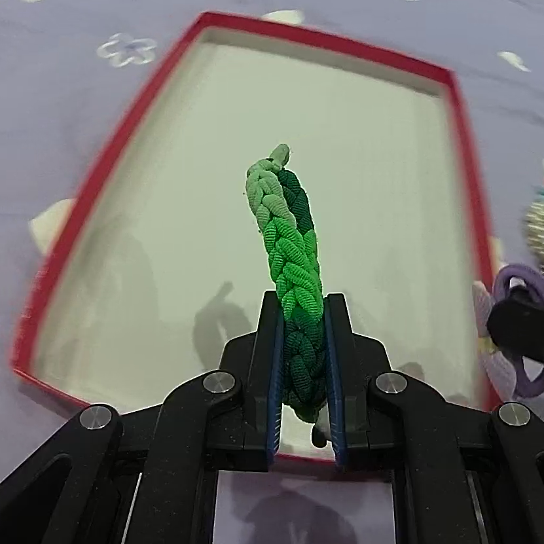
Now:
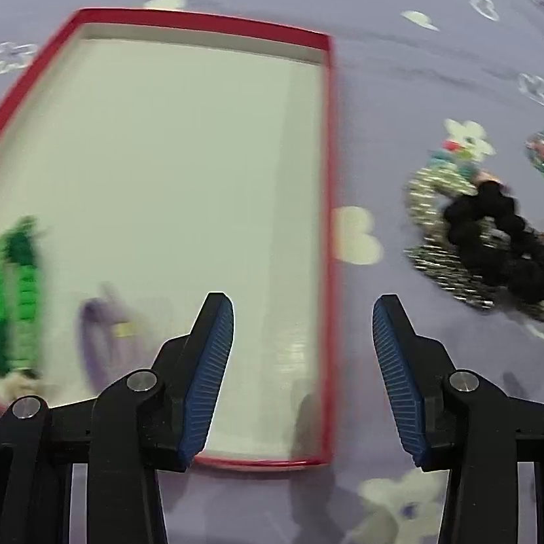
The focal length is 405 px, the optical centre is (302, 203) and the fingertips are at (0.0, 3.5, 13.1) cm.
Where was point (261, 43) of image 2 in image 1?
[385, 70]
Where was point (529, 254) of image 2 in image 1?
out of view
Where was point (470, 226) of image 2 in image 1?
out of view
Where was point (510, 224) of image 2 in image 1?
out of view
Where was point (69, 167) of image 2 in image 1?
[210, 174]
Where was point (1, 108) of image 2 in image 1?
[135, 106]
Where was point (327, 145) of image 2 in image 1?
[467, 176]
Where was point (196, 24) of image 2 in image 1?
[322, 43]
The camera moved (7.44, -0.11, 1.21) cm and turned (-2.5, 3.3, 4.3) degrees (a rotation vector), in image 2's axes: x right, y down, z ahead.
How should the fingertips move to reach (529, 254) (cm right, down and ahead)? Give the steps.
In image 1: out of view, so can't triangulate
Depth by eye ≈ 22.3 cm
Right of the camera ≈ 14.3 cm
Down from the camera ≈ 3.2 cm
From the fingertips = (right, down, depth) − fingertips = (14.3, 3.2, 22.3) − (0.0, 3.5, 13.1) = (14.3, -0.3, 9.2) cm
Between the fingers? no
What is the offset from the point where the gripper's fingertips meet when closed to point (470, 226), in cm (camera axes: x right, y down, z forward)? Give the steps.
In image 1: out of view, so can't triangulate
Depth by eye ≈ 21.6 cm
Right of the camera ≈ 9.6 cm
Down from the camera ≈ 1.3 cm
From the fingertips = (right, down, depth) − fingertips = (9.6, 1.3, 21.6) − (0.0, 3.5, 13.1) = (9.6, -2.2, 8.5) cm
Between the fingers? no
